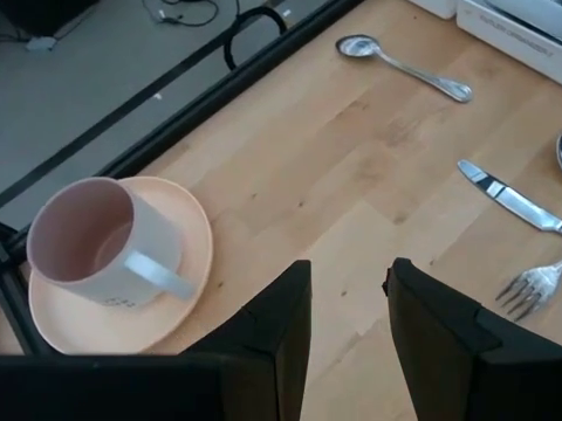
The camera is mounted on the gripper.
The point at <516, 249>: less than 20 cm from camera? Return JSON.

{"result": false}

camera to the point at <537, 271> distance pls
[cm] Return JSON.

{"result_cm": 30.5}

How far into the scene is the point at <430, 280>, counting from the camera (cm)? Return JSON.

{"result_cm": 8.7}

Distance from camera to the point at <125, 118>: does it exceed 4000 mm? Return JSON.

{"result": false}

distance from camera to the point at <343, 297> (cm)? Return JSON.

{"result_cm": 33.4}

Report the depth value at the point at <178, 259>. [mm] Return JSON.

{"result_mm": 367}

